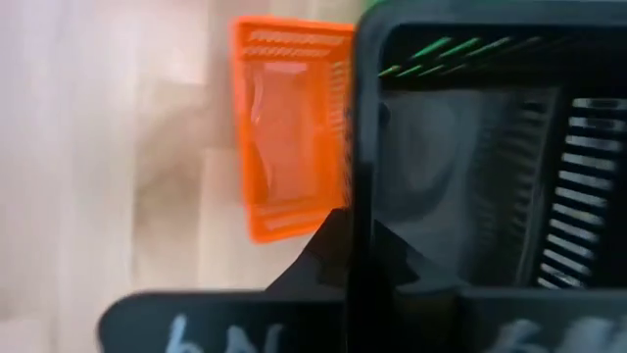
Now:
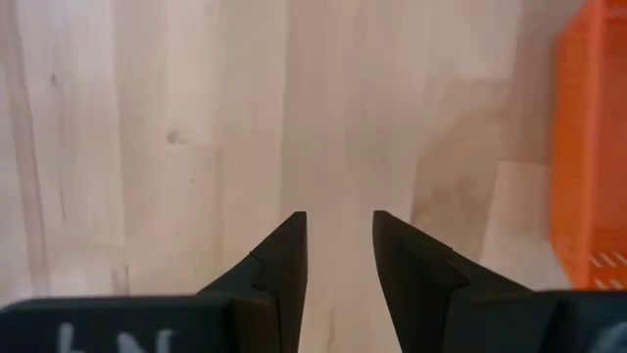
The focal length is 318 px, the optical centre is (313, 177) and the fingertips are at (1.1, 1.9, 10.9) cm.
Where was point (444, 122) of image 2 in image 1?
[156, 116]
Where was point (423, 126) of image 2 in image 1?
[138, 119]
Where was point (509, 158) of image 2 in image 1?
[210, 145]
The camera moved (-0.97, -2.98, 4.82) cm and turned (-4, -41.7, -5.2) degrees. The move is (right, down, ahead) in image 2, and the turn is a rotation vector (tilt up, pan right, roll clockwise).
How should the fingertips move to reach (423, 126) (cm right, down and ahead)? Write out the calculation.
Match in image 1: (138, 119)
Lens distortion: small, but the point shifts too little to triangulate reliably
Depth ≈ 19.8 cm
Right of the camera = (x − centre x) × depth ÷ focal length = (423 − 313) × 19.8 ÷ 318 = 6.8 cm
Down from the camera = (y − centre y) × depth ÷ focal length = (126 − 177) × 19.8 ÷ 318 = -3.2 cm
From the fingertips = (right, down, depth) − fingertips = (6.8, -3.2, 19.8) − (1.1, 1.9, 10.9) = (5.7, -5.1, 8.9) cm
Between the fingers? no
